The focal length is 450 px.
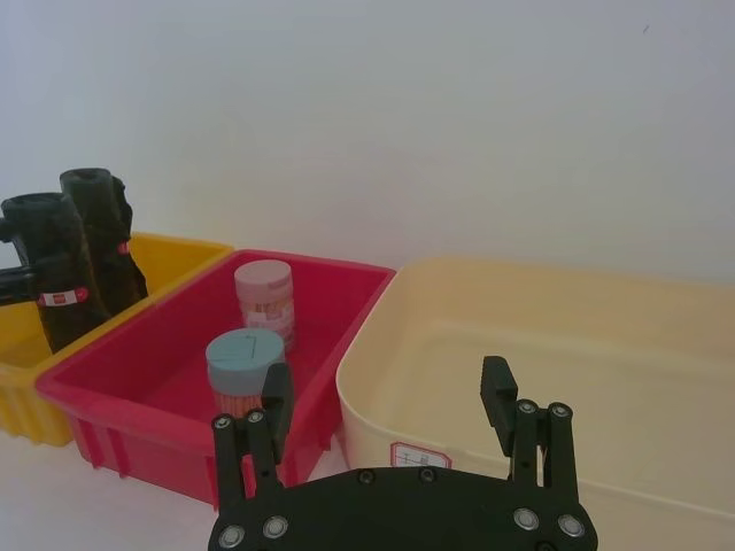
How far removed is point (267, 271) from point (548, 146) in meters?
0.288

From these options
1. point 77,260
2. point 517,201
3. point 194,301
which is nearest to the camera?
point 77,260

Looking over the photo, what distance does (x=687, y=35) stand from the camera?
356 millimetres

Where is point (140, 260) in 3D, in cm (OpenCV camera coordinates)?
(-26.3, -1.8, 51.5)

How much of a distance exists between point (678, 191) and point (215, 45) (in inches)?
19.17

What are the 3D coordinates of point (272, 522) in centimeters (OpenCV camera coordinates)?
(-2.2, 5.6, 10.2)

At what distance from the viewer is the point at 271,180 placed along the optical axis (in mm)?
537

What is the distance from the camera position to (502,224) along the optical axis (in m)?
0.475

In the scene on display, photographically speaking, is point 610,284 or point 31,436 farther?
point 610,284

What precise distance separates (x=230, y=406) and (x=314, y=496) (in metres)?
0.191

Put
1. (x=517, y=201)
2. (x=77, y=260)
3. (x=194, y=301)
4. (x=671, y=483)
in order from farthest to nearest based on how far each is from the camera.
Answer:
(x=517, y=201), (x=194, y=301), (x=77, y=260), (x=671, y=483)

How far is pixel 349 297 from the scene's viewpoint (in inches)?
17.47

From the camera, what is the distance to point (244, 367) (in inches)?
10.79

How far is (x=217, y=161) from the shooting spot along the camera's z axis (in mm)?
550

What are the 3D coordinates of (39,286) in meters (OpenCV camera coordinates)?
(-0.238, 0.008, 0.323)

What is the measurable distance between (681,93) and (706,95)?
0.72 inches

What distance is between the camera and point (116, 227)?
40.8cm

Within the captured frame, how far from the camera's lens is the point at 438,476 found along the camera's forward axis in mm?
112

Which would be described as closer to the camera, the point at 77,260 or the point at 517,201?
the point at 77,260

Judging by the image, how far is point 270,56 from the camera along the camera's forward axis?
472 millimetres

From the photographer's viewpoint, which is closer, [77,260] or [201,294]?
[77,260]

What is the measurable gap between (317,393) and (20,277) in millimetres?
228

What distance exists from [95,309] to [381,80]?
33.2 centimetres
